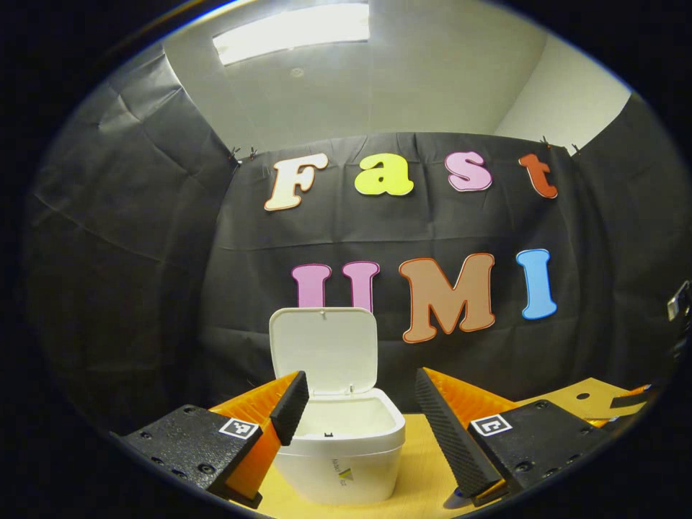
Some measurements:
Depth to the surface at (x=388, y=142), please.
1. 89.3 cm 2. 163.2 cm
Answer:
1
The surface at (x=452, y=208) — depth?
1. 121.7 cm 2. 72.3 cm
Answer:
2
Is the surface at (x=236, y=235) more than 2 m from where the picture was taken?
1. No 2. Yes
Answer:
1
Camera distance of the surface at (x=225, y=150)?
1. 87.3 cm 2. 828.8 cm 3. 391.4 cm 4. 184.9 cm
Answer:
1
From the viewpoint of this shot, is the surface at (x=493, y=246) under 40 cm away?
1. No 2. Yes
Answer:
1
